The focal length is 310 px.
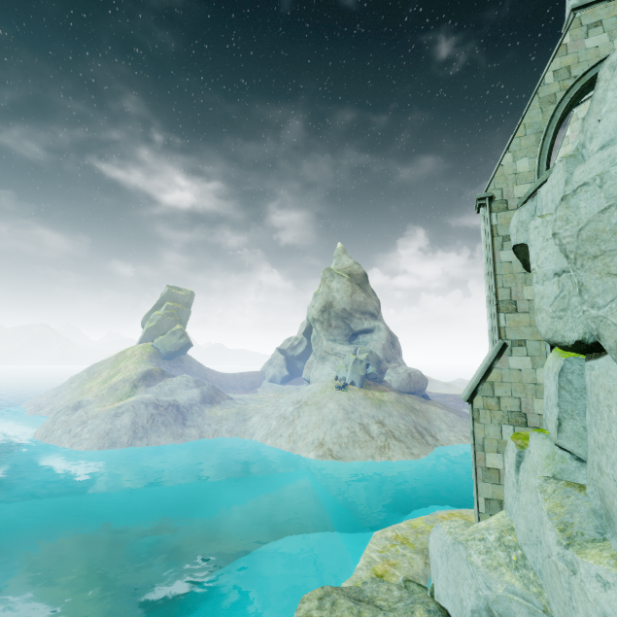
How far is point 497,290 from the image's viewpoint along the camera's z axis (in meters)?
9.68

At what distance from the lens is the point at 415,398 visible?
148 feet

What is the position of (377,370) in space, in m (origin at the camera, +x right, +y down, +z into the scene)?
(10.46, 9.41, 47.09)

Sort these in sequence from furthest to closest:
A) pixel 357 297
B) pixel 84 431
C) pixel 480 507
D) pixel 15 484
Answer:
pixel 357 297, pixel 84 431, pixel 15 484, pixel 480 507

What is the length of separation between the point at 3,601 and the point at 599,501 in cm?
3412

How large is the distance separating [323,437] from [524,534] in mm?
29449

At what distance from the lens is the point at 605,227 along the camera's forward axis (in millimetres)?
3590

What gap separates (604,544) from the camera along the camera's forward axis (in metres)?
4.14

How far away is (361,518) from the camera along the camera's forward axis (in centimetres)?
2609

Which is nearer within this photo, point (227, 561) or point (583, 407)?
point (583, 407)

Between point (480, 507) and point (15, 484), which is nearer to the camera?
point (480, 507)

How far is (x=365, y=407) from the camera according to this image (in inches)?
1500

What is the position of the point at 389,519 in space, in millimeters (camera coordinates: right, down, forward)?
(6497, 16969, 25050)

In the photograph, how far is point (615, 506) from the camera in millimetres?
4076

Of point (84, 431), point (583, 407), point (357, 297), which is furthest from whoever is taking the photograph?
point (357, 297)

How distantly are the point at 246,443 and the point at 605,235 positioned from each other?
4076 cm

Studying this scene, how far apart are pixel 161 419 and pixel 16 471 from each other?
1426 centimetres

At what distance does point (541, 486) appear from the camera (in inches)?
200

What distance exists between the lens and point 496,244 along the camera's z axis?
989 centimetres

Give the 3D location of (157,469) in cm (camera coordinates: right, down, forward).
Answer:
(-1521, 1629, 3148)

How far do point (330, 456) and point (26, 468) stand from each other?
31.8 metres

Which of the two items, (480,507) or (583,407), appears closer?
(583,407)

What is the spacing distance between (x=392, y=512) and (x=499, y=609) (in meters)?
23.4
